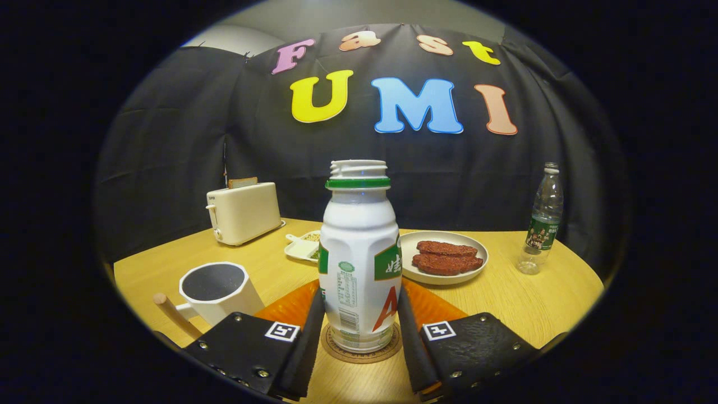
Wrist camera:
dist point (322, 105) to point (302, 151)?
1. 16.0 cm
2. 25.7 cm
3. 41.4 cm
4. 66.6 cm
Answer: 2
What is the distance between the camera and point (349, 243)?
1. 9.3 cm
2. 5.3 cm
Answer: 1
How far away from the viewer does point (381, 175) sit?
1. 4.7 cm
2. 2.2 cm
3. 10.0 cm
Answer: 3
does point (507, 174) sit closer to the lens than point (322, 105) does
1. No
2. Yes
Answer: 2
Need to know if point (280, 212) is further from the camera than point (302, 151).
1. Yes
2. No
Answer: 1
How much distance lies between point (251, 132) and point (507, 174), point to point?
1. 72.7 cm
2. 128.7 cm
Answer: 2
